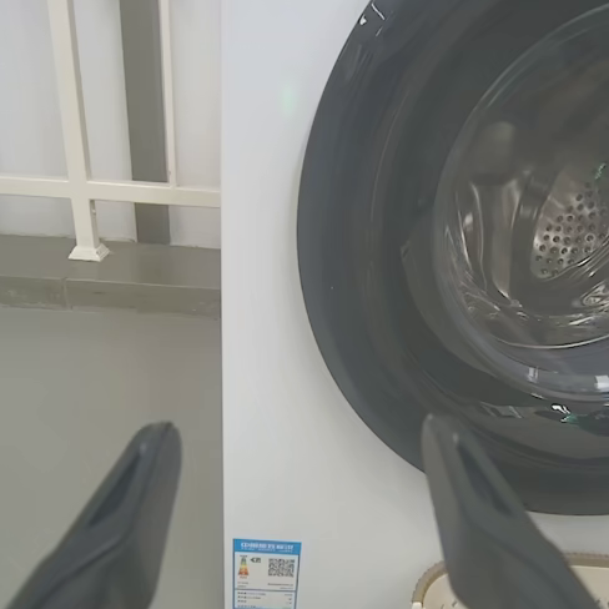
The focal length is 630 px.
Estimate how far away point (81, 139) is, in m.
1.100
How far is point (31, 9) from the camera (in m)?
1.034
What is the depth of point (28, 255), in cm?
123.8
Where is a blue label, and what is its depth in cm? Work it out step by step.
Position in the image: (267, 574)
Edges: (229, 575), (299, 580)
Apparent size = √((299 - 229)² + (580 - 575)²) = 70 px
Physical size ≈ 6.6 cm
Distance from the camera = focal length · physical size / apparent size = 630 · 6.6 / 70 = 59.4 cm
